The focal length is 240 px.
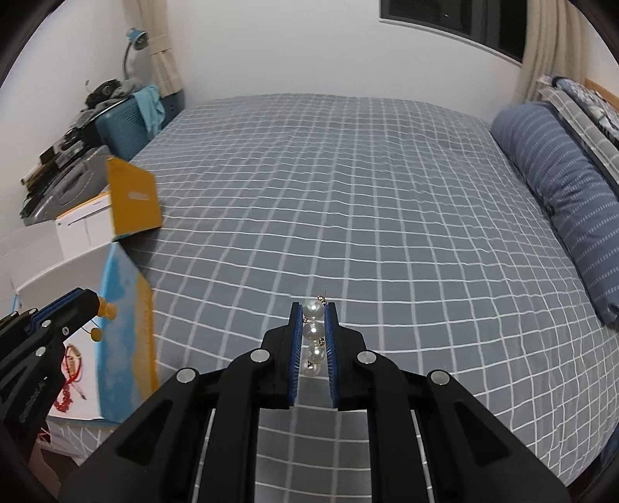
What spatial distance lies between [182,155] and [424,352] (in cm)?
84.0

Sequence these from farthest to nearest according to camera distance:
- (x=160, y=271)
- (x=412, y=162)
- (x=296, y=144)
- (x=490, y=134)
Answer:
(x=490, y=134) > (x=296, y=144) > (x=412, y=162) > (x=160, y=271)

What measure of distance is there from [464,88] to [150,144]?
1.38 m

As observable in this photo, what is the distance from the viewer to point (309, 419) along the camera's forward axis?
21.4 centimetres

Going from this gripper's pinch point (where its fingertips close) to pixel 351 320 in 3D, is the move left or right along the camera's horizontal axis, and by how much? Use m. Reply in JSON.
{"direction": "right", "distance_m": 0.044}

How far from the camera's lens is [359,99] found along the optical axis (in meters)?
0.83

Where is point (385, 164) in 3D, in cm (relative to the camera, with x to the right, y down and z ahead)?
(18.1, -23.0, 57.8)

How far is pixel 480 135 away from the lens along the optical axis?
70.0cm

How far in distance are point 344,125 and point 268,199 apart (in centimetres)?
45.2

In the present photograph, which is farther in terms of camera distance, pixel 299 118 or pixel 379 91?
pixel 379 91

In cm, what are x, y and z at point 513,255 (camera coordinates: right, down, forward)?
(40.0, 0.8, 36.1)

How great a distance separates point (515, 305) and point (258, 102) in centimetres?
107.7

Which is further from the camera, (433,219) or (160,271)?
(433,219)

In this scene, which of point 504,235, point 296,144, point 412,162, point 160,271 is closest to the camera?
point 160,271

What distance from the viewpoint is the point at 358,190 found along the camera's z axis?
1.630 feet

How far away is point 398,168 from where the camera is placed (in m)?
0.57

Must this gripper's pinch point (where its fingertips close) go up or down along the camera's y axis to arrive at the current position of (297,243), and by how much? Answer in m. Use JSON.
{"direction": "up", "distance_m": 0.050}

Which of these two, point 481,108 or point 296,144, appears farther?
point 481,108

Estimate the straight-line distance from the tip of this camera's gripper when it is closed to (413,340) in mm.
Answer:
201

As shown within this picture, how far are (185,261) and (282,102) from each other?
31.00 inches

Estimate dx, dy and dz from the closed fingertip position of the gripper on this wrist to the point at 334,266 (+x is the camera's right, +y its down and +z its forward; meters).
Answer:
(0.027, -0.015, 0.226)

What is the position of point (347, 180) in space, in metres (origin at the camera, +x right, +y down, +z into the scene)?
(0.072, -0.161, 0.521)

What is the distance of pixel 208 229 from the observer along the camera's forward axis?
417 mm

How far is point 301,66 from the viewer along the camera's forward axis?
793 mm

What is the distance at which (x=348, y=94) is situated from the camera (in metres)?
0.87

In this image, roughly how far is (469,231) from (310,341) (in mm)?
441

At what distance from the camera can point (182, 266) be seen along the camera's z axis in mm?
352
